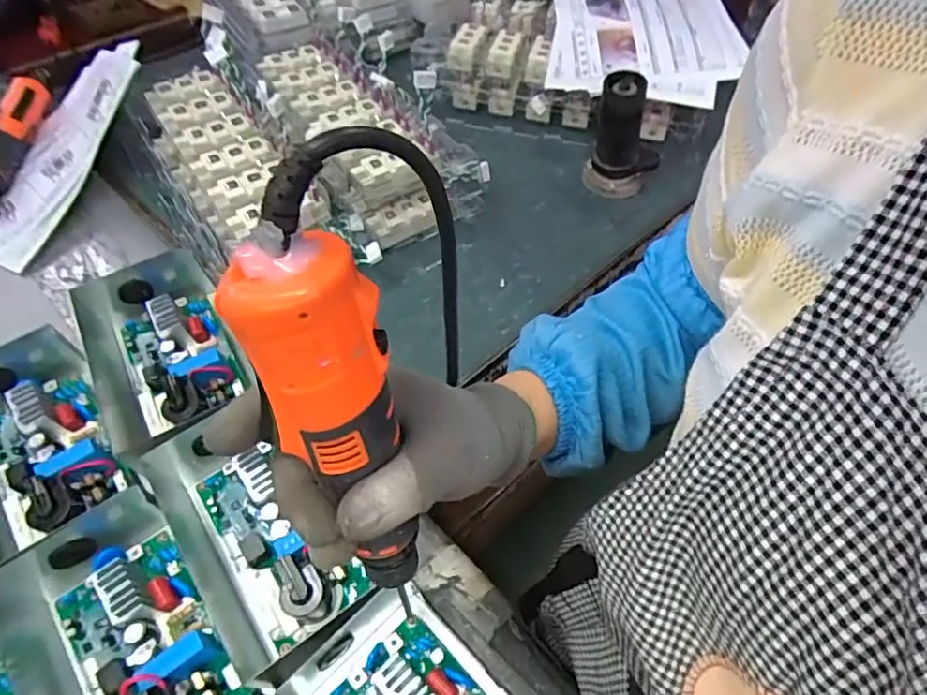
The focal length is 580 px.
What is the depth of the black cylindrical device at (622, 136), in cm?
69.3
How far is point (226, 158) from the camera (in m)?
0.65
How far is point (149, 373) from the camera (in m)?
0.49
